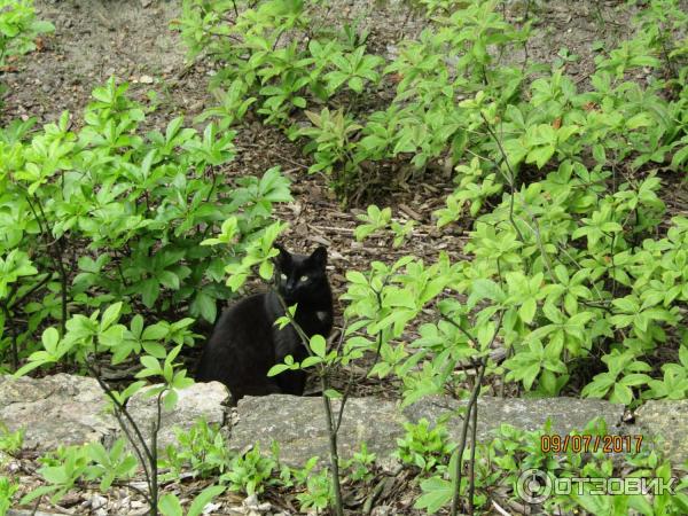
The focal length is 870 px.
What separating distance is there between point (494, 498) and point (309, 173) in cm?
397

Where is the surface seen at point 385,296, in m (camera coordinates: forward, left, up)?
(2.87, -0.14, -0.13)

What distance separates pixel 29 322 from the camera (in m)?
4.88

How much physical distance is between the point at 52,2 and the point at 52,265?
3.76 meters

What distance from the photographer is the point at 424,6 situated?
750cm

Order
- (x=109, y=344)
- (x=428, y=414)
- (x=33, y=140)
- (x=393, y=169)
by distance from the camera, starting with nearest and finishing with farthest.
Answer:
(x=109, y=344)
(x=428, y=414)
(x=33, y=140)
(x=393, y=169)

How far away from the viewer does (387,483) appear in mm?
3189

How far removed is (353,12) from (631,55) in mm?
2815

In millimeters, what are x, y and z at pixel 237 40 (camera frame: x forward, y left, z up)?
(7066, 864, 1771)

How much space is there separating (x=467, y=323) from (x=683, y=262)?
154cm

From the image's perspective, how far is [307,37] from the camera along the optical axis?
7.21 metres

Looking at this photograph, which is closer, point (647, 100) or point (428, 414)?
point (428, 414)

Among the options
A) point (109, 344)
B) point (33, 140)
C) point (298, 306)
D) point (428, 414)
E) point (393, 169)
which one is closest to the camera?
point (109, 344)

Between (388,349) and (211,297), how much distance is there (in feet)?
5.67

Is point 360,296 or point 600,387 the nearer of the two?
point 360,296

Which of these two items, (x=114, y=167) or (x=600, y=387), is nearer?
(x=600, y=387)

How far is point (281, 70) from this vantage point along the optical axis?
640 cm

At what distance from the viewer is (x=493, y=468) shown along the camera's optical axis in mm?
3141

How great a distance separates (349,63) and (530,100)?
1310mm

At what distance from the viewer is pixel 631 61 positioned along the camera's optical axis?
563 cm

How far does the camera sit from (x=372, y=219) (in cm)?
384

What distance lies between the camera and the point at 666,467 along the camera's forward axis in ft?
8.48

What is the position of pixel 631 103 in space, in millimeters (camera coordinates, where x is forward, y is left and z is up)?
(5520, -1828, 982)
